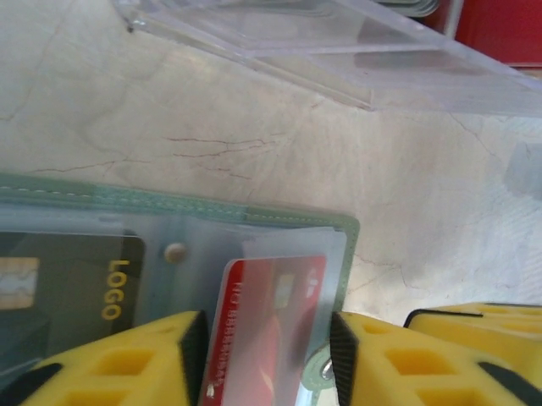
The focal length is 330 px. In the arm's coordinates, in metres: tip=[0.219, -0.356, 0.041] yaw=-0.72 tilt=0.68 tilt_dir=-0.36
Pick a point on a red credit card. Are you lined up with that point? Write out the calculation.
Red credit card: pixel (268, 302)
Going straight down, the gripper lands at: (257, 321)
Error right in the image ≈ 0.005 m
Error up in the image ≈ 0.004 m
Image right, in the arm's axes = (cos(yaw), sin(yaw)) = (cos(-0.72), sin(-0.72)) = (0.752, -0.659)
Image up, in the arm's axes = (-sin(yaw), cos(yaw)) = (0.659, 0.752)
Move = error right × image right + error up × image up = 0.005 × (0.752, -0.659) + 0.004 × (0.659, 0.752) = (0.006, 0.000) m
New position = tip + move = (0.219, -0.356) + (0.006, 0.000) = (0.225, -0.356) m
Distance to move = √(0.006² + 0.000²) = 0.006 m
Lined up (within 0.02 m)? 0.006 < 0.02, so yes
